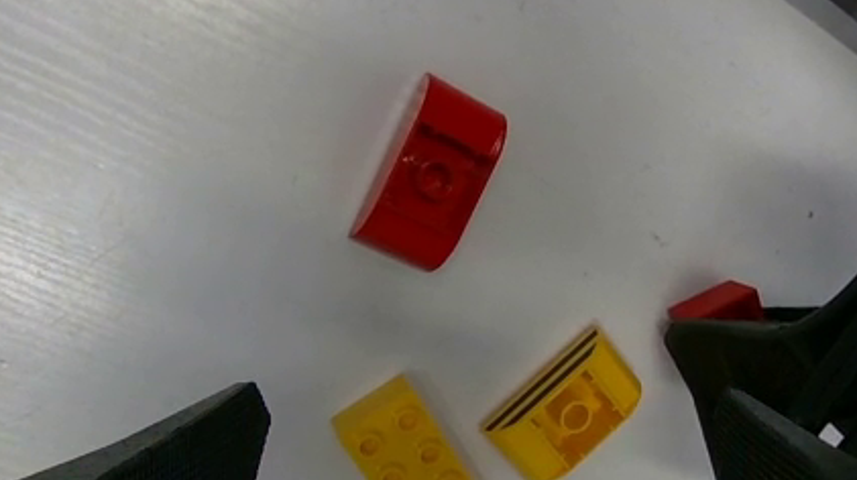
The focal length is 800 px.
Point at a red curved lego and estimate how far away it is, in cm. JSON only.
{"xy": [434, 173], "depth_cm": 26.6}
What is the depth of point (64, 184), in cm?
24.6
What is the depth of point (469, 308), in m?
0.304
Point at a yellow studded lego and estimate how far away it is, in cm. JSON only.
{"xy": [389, 434], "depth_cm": 28.5}
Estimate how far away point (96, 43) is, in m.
0.240
